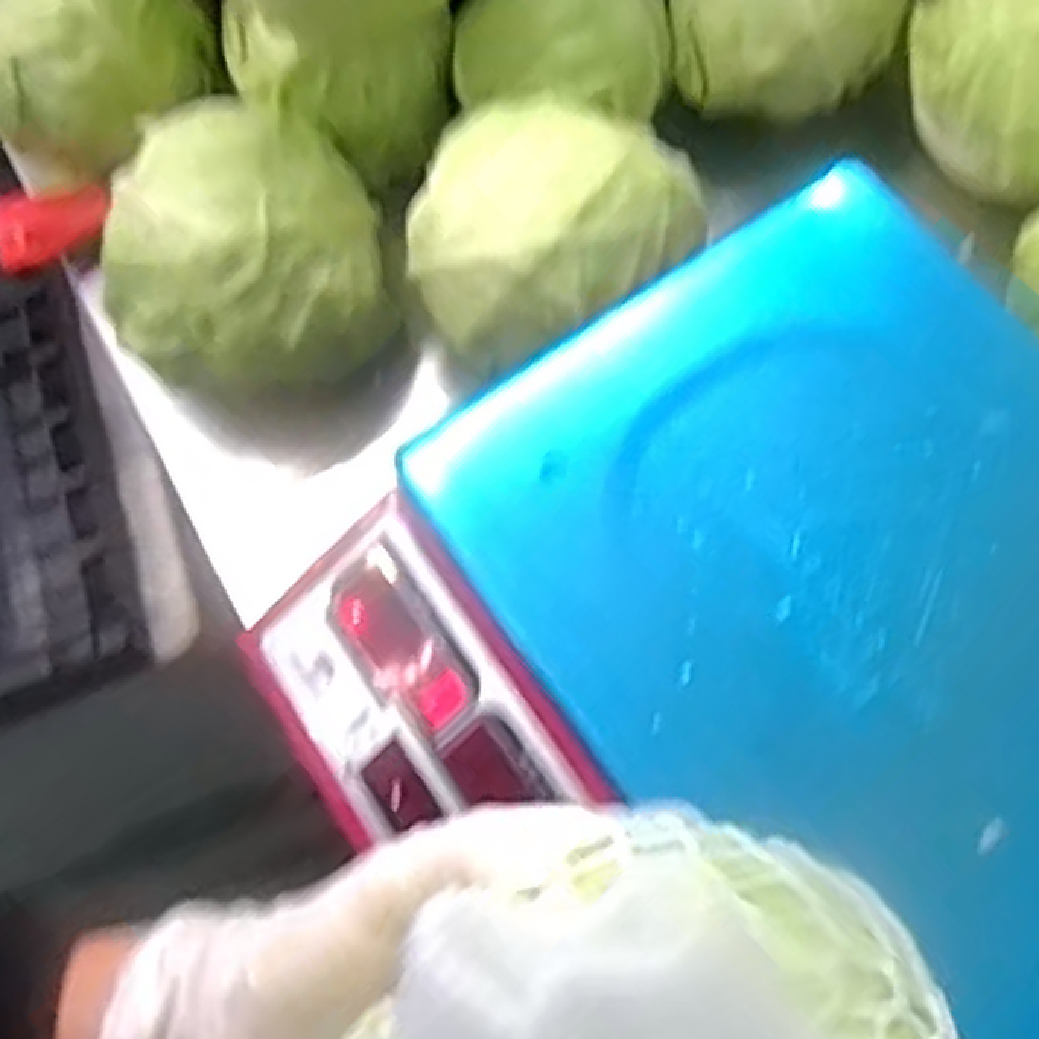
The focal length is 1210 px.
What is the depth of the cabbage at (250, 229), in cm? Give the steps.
Edges: (100, 247), (383, 245)
Physical size ≈ 12.4 cm
Apparent size = √((383 − 100)² + (247 − 245)²) = 283 px
Depth = focal length × physical size ÷ apparent size = 1210 × 12.4 ÷ 283 = 53.0 cm
